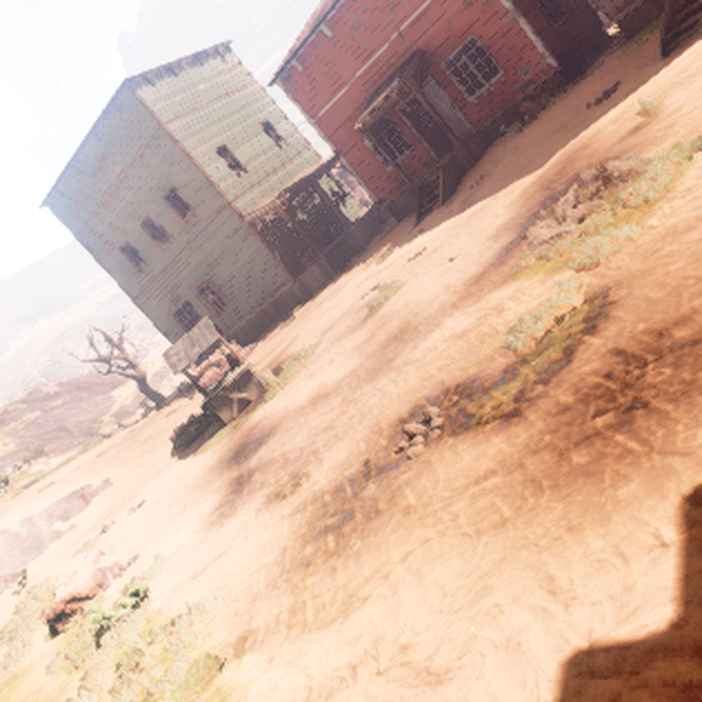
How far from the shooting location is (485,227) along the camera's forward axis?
14575mm

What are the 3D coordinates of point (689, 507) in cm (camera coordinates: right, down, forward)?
(183, 86, 417)

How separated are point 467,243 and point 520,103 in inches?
420

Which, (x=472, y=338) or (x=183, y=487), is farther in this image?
(x=183, y=487)

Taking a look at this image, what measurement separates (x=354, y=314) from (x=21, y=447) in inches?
1448

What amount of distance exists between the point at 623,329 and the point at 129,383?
5024 centimetres

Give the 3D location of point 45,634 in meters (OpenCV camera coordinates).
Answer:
(-5.63, 5.22, 12.33)

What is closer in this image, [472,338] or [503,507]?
[503,507]

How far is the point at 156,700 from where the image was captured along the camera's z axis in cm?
656

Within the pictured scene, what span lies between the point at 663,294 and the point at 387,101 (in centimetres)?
1764

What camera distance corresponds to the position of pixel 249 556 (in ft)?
27.6

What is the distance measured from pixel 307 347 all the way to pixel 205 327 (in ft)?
8.67

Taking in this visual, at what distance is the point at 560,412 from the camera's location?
243 inches

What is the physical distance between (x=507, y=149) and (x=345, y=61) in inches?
297

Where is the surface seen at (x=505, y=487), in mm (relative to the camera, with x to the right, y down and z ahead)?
(1171, 1073, 5739)

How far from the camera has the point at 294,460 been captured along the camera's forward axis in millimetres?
10548

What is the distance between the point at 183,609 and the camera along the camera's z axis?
8.43 meters

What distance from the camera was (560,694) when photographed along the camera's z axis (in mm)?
3648

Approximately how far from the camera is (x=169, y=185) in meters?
28.9

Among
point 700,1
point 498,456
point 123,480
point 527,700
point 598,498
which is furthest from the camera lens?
point 123,480

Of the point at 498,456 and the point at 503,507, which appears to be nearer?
the point at 503,507

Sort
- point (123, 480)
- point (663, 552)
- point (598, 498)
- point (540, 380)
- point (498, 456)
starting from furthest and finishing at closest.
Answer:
point (123, 480)
point (540, 380)
point (498, 456)
point (598, 498)
point (663, 552)

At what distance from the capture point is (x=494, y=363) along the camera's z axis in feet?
26.8
